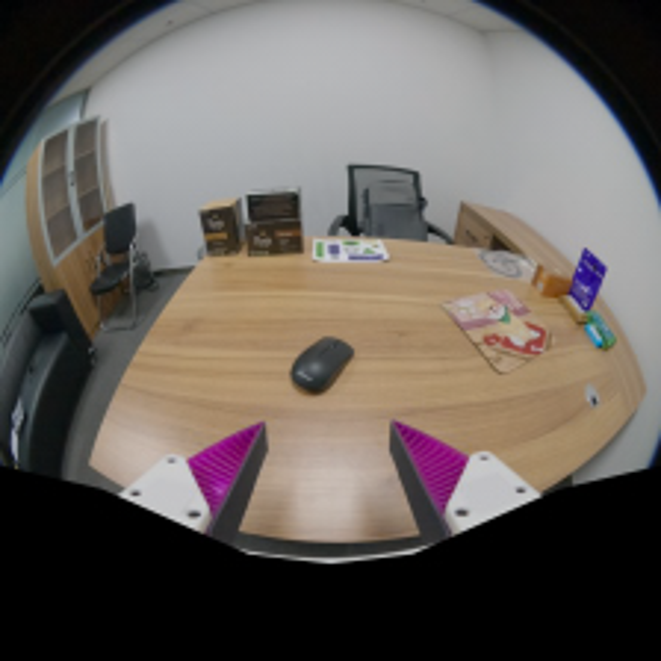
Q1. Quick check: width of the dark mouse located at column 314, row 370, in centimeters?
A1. 5.5 cm

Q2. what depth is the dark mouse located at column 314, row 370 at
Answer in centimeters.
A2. 34.6 cm

